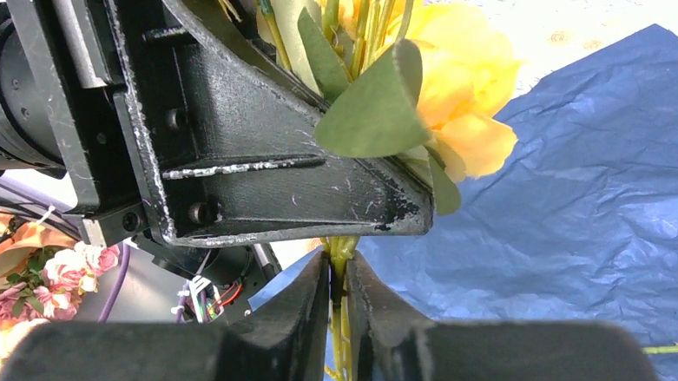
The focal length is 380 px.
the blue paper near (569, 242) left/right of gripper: right
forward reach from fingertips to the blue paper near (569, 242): 0.117 metres
